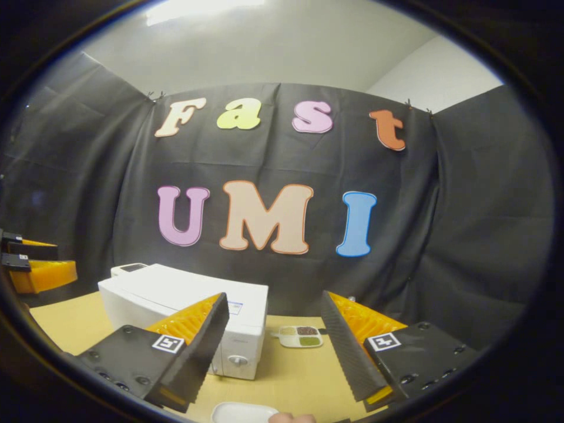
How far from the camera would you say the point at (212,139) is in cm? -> 78.6 cm
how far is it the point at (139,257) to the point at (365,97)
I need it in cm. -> 152.7 cm
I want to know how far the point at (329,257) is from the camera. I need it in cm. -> 75.2 cm
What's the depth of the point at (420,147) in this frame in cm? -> 71.3 cm
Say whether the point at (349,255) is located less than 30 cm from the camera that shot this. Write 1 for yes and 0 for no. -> 0
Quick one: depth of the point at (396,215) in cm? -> 74.5 cm
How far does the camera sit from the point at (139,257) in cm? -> 72.4 cm
